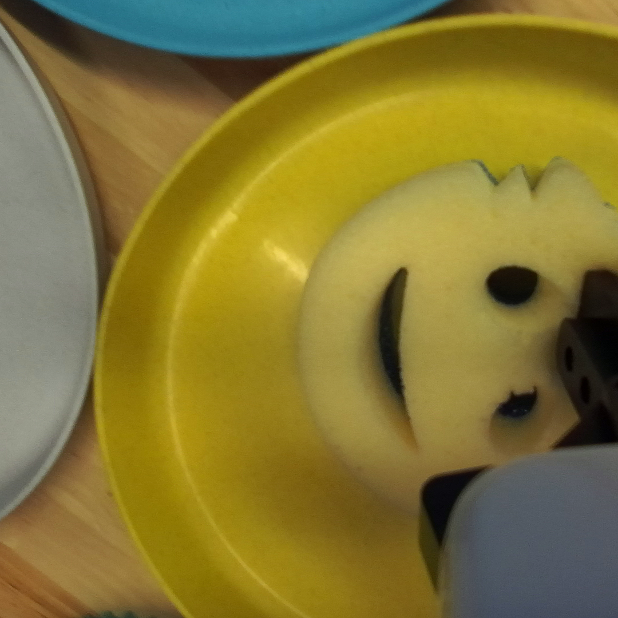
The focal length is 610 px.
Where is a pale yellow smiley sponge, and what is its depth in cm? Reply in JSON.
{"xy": [443, 286], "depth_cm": 16.6}
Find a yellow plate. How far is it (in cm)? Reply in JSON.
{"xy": [500, 88], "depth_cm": 17.9}
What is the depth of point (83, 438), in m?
0.240
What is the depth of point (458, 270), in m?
0.164
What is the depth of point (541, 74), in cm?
17.3
